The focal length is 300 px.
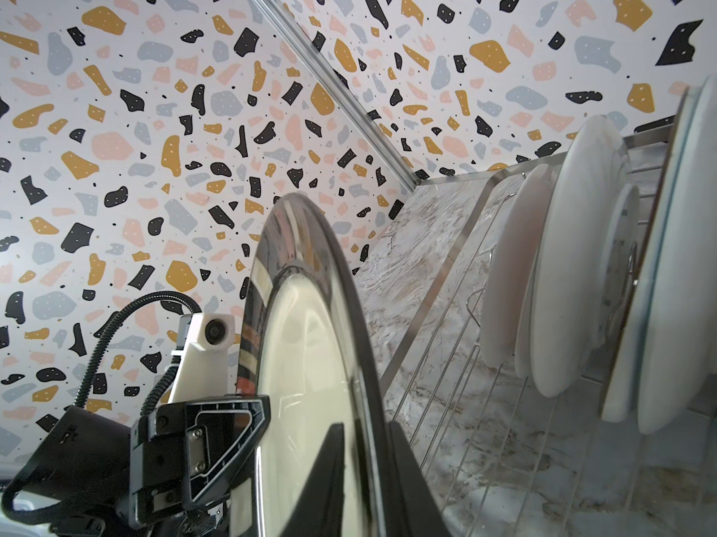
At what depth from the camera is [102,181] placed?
1.949 ft

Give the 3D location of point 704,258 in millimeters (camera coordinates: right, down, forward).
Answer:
(151, -4, 128)

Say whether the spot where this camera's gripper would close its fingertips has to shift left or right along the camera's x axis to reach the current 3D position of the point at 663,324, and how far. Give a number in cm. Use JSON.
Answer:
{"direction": "right", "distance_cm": 13.2}

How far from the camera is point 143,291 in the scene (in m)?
0.643

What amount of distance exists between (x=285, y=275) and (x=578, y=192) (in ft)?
0.562

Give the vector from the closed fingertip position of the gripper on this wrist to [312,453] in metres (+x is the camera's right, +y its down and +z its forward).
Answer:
(-0.024, 0.037, 0.057)

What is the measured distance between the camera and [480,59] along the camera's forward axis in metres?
0.459

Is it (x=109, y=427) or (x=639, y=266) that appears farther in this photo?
(x=109, y=427)

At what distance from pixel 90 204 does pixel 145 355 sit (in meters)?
0.307

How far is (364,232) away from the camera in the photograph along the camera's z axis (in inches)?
32.71

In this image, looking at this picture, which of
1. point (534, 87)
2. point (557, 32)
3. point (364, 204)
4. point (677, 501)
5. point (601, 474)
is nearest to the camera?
point (677, 501)

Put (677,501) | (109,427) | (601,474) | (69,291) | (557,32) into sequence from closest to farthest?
(677,501), (601,474), (109,427), (557,32), (69,291)

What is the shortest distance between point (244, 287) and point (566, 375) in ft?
2.190

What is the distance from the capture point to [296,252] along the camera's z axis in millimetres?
144

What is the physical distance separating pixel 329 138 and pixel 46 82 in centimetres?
52.6

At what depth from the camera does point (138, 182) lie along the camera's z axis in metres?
0.618

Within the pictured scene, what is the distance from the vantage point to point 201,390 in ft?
0.866

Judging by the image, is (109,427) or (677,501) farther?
(109,427)

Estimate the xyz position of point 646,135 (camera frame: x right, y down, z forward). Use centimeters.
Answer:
(38.5, -16.6, 39.2)

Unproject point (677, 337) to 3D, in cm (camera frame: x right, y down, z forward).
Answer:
(14.4, 2.9, 13.3)

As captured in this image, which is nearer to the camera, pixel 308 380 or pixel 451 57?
pixel 308 380

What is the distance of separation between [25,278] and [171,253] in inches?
9.23

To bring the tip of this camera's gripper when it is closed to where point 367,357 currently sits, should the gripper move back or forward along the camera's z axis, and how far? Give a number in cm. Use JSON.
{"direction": "back", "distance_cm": 1.8}

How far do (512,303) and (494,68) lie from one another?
396mm

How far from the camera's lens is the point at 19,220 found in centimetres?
55.3

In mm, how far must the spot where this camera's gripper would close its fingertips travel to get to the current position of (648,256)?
140

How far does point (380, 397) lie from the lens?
0.074 metres
